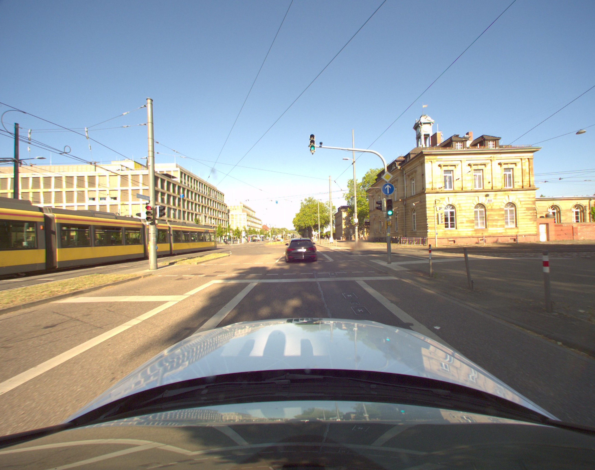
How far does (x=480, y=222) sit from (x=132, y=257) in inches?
1323

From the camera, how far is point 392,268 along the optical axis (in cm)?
948

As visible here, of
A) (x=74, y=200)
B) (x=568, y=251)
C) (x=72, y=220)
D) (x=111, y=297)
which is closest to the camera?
(x=111, y=297)

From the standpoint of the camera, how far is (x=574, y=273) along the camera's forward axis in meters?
6.73

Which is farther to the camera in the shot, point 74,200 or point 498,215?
point 74,200

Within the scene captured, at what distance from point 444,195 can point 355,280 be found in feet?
75.5

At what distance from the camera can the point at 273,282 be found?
293 inches

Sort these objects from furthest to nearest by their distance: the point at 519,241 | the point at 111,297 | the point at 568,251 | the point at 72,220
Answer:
1. the point at 519,241
2. the point at 568,251
3. the point at 72,220
4. the point at 111,297

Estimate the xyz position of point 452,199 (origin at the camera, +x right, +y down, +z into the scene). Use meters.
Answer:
(16.64, -3.77, 24.62)

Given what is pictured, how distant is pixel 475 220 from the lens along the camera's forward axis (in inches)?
971

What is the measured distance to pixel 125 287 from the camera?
707cm

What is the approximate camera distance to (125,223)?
15697 millimetres

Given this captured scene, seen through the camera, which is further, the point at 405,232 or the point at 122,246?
the point at 405,232

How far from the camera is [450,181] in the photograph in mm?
28014

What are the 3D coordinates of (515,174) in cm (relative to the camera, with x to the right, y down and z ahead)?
(2380, -655, 2483)

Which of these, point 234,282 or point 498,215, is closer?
point 234,282

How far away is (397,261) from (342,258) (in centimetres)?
385

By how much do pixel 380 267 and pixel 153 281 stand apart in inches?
360

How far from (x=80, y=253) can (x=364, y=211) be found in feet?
190

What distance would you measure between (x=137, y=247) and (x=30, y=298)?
41.9 ft

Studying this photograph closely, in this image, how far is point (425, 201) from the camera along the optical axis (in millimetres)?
25033

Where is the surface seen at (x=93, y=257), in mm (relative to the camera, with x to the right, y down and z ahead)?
(-12284, 1394, 13108)

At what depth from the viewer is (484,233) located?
24.6 m
